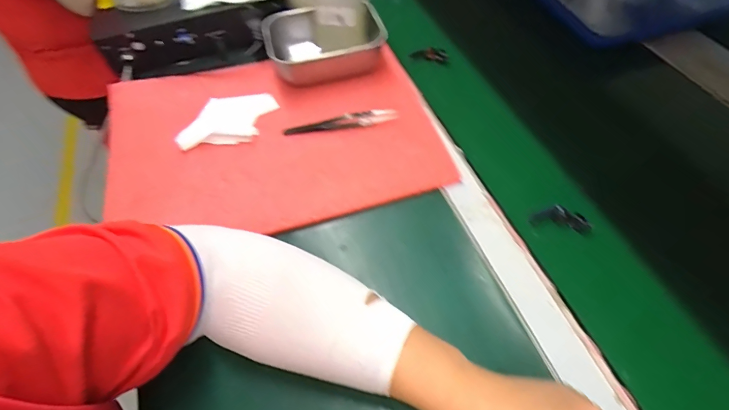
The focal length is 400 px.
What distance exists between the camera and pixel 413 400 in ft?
0.86

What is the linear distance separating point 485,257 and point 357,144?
0.583 feet

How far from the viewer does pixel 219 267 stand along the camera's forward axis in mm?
291

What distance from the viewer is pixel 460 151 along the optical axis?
0.43 meters

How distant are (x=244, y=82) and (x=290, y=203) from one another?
18.8 centimetres

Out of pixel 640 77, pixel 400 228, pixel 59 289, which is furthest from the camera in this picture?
pixel 640 77

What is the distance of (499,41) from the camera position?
76.2 centimetres

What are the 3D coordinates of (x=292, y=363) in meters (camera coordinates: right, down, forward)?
(-0.051, 0.111, 0.281)

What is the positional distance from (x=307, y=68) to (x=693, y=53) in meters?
0.48

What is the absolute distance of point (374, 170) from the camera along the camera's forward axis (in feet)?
1.34

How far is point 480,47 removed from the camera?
2.525ft

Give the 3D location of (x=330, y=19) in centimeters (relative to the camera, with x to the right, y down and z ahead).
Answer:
(-3.8, -20.7, 44.9)

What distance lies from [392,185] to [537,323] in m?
0.18

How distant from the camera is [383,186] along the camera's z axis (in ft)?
1.31

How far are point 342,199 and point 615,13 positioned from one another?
447 mm

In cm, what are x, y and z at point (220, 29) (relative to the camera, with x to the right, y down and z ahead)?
(-18.3, -22.3, 51.3)

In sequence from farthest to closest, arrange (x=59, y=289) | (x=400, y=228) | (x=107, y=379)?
(x=400, y=228), (x=107, y=379), (x=59, y=289)

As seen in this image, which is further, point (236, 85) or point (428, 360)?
point (236, 85)

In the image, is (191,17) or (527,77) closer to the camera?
(191,17)

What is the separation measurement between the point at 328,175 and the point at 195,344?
0.640ft

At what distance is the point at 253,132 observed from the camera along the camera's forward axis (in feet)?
1.45

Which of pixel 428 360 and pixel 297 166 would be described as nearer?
pixel 428 360

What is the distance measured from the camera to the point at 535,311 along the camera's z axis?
12.66 inches
